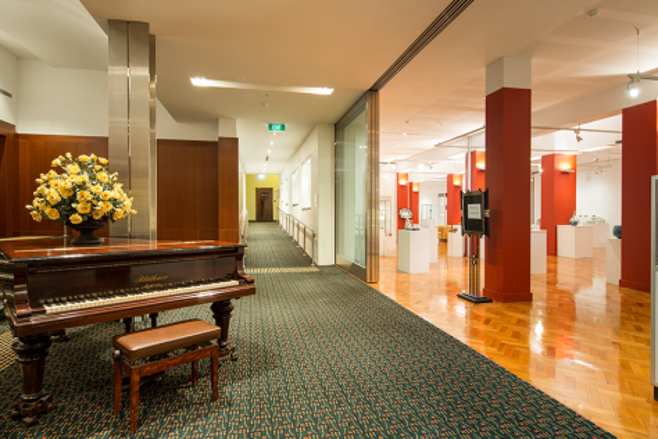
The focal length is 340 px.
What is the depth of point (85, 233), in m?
2.70
